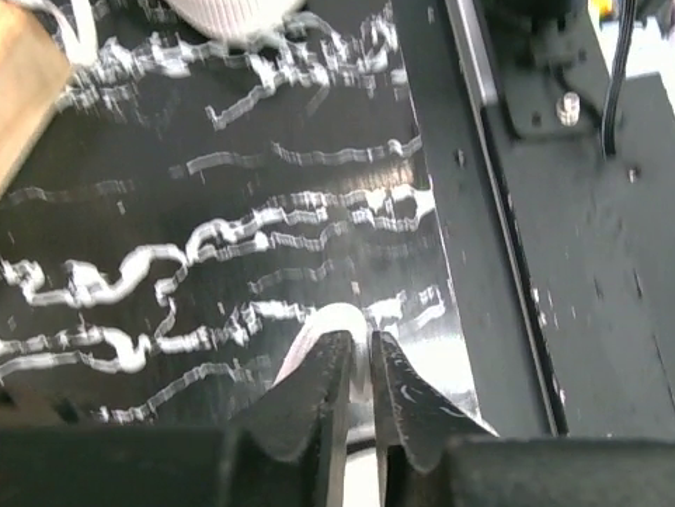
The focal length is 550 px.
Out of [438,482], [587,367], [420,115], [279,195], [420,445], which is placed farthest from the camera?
[420,115]

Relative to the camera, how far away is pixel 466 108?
14.01 inches

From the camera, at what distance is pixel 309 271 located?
0.31 m

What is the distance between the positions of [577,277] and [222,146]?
219 millimetres

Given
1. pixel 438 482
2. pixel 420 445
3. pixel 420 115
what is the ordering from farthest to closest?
pixel 420 115
pixel 420 445
pixel 438 482

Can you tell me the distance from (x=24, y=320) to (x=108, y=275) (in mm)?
49

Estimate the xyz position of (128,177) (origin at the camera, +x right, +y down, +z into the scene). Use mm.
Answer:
(-120, -43, 324)

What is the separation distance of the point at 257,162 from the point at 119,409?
0.15 meters

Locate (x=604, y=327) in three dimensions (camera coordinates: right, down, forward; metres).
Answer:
(0.148, 0.041, 0.292)

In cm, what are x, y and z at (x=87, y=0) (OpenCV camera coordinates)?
(-15.1, -15.3, 34.5)

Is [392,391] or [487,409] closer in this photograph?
[392,391]

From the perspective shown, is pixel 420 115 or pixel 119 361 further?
pixel 420 115

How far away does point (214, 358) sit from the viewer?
0.29 m

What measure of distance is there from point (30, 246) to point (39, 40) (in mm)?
112

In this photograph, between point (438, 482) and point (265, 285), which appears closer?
point (438, 482)

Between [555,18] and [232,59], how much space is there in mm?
199

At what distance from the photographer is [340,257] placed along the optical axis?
308 millimetres

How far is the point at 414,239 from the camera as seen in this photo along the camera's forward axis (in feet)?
1.02

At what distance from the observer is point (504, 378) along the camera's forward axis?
0.978ft

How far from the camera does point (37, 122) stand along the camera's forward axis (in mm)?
330

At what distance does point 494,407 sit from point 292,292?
0.13 metres

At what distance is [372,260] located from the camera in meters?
0.31

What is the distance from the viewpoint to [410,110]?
336 mm
